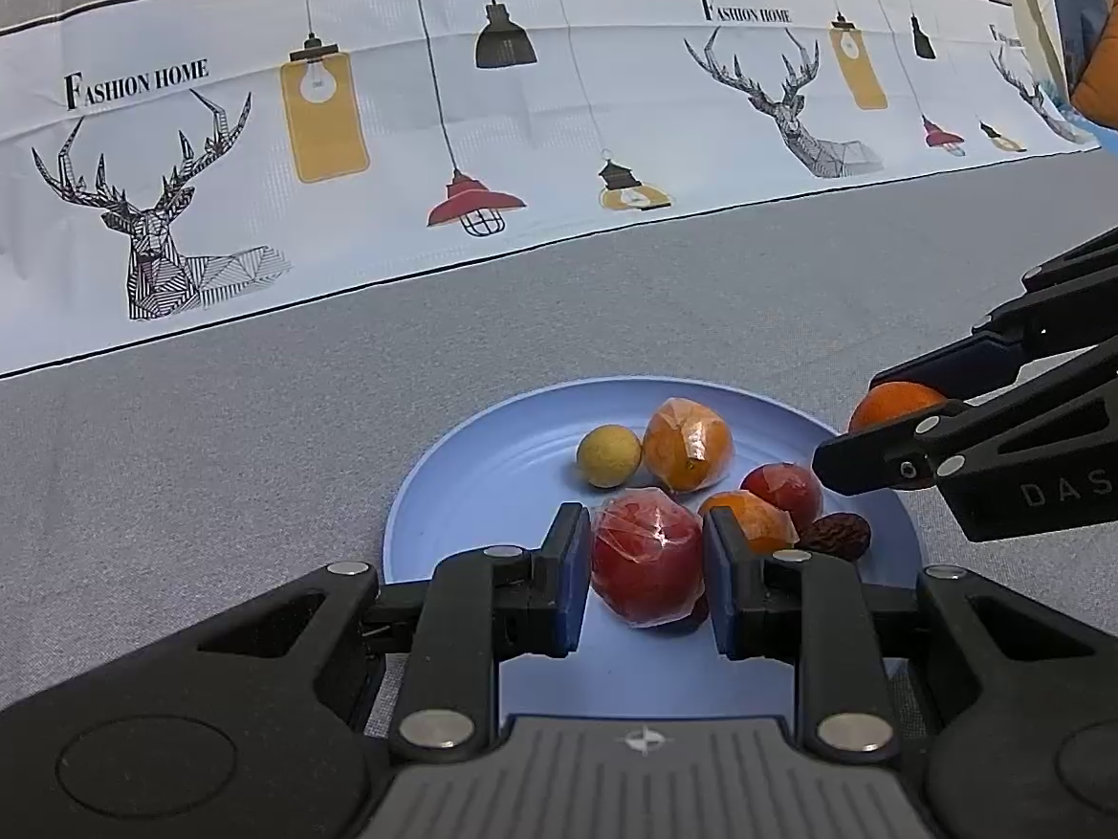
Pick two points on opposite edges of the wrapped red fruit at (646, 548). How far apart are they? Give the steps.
Physical size ≈ 3.1 cm
Opposite edges: (645, 488), (648, 625)
Size in pixels = √((648 − 645)² + (625 − 488)²) = 137 px
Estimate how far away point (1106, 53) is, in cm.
117.4
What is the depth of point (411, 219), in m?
0.513
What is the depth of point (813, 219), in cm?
60.0
